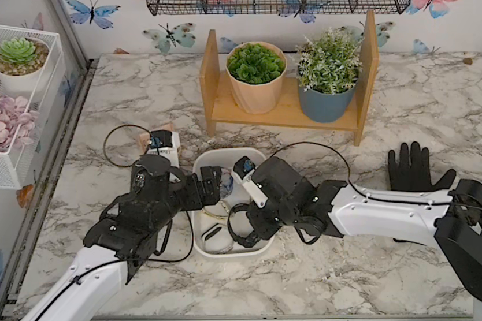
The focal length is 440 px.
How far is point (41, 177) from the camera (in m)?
1.058
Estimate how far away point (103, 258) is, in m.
0.555
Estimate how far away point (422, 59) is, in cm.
124.2
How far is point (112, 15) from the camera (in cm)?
114.7
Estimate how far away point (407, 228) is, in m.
0.544
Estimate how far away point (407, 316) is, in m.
0.823
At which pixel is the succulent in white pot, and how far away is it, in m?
(18, 62), 0.725 m
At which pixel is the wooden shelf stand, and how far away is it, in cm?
(221, 111), 102.2 cm
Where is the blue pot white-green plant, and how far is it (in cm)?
(328, 67), 89.8 cm
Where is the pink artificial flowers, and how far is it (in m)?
(3, 123), 0.634 m
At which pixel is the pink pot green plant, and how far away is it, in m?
(255, 69), 0.946 m
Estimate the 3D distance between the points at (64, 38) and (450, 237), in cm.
106.4
